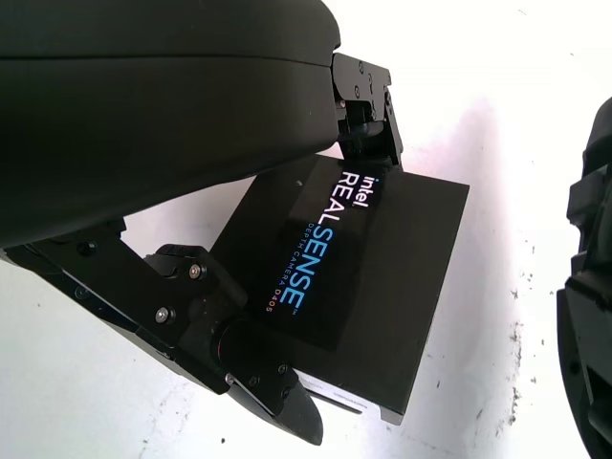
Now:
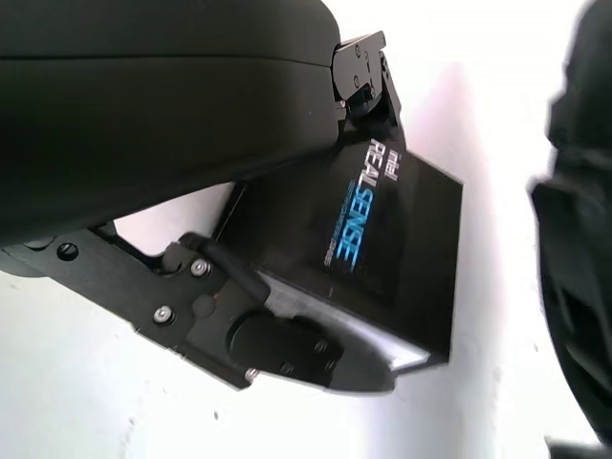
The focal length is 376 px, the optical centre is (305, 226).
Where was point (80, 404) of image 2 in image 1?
[99, 422]
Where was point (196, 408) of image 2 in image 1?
[205, 433]
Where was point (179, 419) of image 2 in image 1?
[189, 442]
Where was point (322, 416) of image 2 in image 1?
[319, 447]
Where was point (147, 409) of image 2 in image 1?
[161, 431]
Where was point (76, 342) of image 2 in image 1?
[98, 363]
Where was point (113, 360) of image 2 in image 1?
[132, 383]
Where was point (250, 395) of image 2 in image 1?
[255, 423]
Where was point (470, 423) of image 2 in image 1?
out of view
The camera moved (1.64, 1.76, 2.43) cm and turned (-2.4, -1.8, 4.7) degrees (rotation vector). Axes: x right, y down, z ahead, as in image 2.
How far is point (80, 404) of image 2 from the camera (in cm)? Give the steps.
Match in image 1: (99, 422)
Lens distortion: small
Corrected for the turn = (99, 422) rotated by (2.4, 1.8, -4.7) degrees = (134, 415)
Shift in x = 134 - 80 = 54 px
Pixels from centre = 134 - 305 = -171 px
Depth = (focal length * move right - pixels from centre * move ahead) / shift = (376 * 1.64 - (-171) * 2.43) / 54 = (616.64 - (-415.53)) / 54 = 1032.17 / 54 = 19.1 cm
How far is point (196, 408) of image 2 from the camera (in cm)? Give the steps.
Match in image 1: (205, 433)
Lens distortion: small
Corrected for the turn = (205, 433) rotated by (2.4, 1.8, -4.7) degrees = (236, 418)
Shift in x = 236 - 196 = 40 px
Pixels from centre = 236 - 305 = -69 px
Depth = (focal length * move right - pixels from centre * move ahead) / shift = (376 * 1.64 - (-69) * 2.43) / 40 = (616.64 - (-167.67)) / 40 = 784.31 / 40 = 19.6 cm
